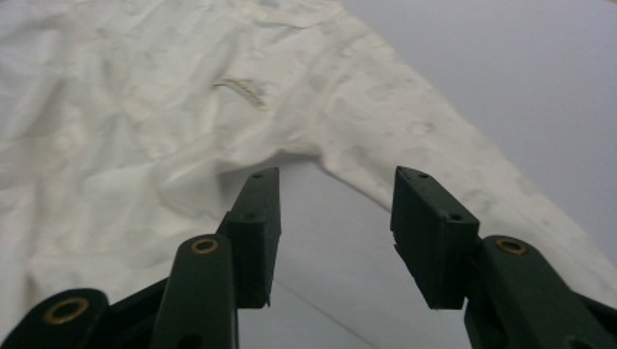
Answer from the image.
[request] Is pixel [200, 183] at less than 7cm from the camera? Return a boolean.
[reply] false
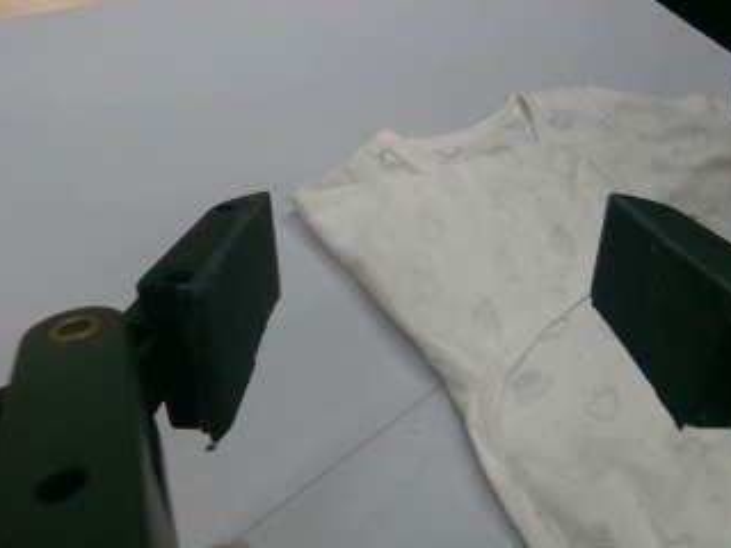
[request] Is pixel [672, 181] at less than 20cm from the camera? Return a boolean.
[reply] false
